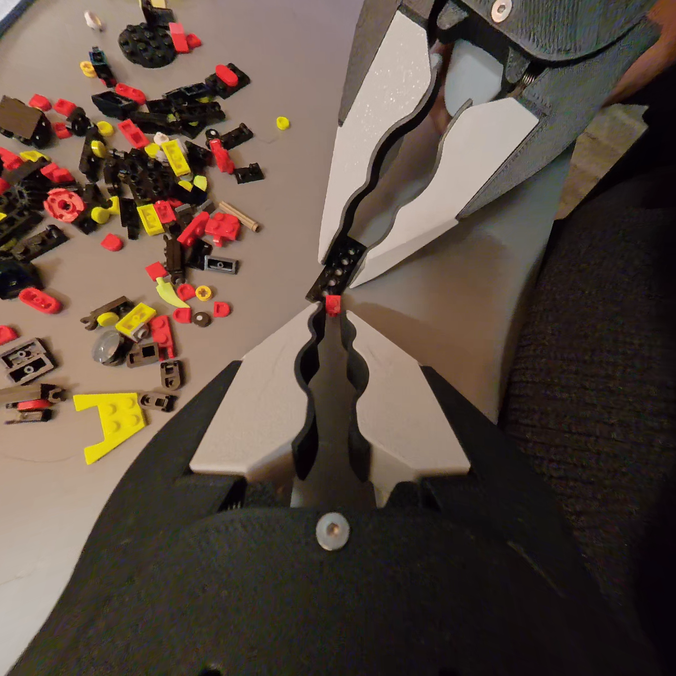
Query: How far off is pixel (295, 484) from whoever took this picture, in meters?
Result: 0.137 m or so.
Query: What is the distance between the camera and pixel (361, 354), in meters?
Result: Maybe 0.101 m.
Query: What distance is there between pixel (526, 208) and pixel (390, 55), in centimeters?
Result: I'd say 15.4 cm.
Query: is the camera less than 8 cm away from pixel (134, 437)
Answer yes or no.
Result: No
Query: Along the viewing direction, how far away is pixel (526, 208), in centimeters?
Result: Maybe 20.7 cm.
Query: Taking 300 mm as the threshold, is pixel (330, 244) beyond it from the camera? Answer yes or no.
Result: No
